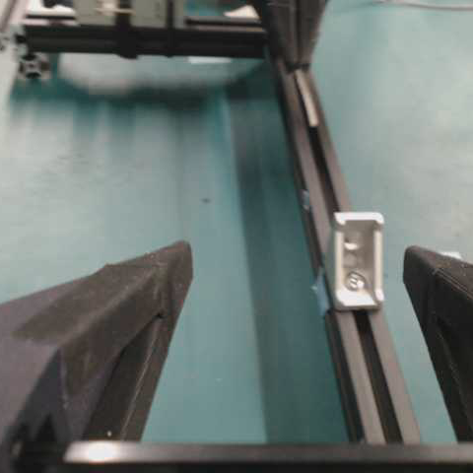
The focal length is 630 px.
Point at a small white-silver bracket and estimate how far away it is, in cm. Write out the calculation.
Location: (354, 258)
Edges: (354, 212), (354, 309)
Size in pixels = 309 - 212 = 97 px
Real size ≈ 3.8 cm
Distance from the camera = focal length × real size / size in pixels = 630 × 3.8 / 97 = 24.7 cm
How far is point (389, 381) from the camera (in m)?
0.225
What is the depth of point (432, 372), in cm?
27.3
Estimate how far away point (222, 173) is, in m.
0.353
